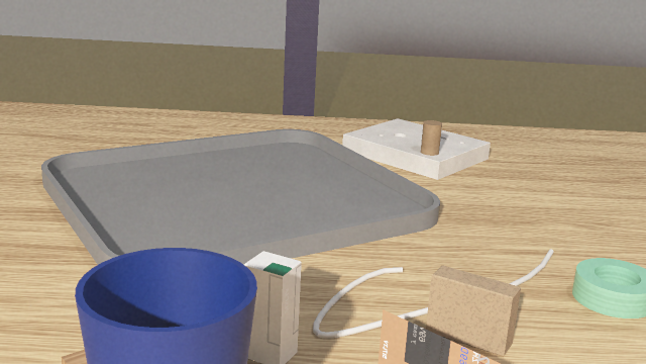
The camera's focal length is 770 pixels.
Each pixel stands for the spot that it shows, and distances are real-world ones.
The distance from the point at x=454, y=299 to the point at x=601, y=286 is 5 inches.
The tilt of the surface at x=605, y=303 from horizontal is 90°.
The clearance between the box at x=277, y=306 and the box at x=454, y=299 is 3 inches.
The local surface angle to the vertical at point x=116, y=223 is 90°.
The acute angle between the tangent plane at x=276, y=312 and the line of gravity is 0°.
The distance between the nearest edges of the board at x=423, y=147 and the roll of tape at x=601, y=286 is 9 inches.
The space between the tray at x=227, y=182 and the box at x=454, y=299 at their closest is 5 inches.
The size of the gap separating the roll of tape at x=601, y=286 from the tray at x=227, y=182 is 5 inches.
